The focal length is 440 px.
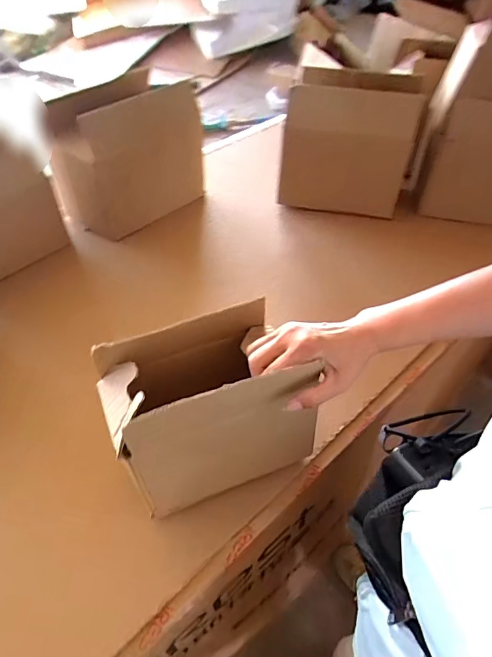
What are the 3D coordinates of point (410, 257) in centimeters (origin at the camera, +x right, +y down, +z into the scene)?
(34.9, -15.0, 92.8)

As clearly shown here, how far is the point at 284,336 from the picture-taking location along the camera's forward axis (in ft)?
1.360

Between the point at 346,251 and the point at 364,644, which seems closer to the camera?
the point at 364,644

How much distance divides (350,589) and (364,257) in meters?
0.836

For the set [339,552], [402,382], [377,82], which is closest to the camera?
[402,382]

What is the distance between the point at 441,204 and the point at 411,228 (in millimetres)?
70

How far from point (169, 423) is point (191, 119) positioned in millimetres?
665

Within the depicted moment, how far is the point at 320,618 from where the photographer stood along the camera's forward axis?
1.083m

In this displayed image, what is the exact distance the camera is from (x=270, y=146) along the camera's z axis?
1138 millimetres

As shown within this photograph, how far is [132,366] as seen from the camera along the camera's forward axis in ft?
1.411

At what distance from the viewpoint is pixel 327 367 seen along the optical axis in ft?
1.328

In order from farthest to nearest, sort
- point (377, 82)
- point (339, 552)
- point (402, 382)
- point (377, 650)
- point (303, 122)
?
point (339, 552), point (377, 82), point (303, 122), point (402, 382), point (377, 650)

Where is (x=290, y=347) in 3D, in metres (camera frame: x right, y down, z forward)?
(0.041, 0.018, 0.399)

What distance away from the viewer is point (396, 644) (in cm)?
36.5

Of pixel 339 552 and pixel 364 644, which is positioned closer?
pixel 364 644

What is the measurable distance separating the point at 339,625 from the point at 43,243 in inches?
43.31

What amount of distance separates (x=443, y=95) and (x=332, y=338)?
0.555m

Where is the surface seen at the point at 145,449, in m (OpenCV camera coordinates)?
(-0.090, 0.108, 0.393)

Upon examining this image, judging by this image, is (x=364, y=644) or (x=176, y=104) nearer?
(x=364, y=644)

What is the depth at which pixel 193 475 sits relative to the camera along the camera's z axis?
46.1cm

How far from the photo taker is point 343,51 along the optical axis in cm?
105.4

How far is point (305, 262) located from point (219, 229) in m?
0.187

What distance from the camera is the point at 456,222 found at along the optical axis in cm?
90.1
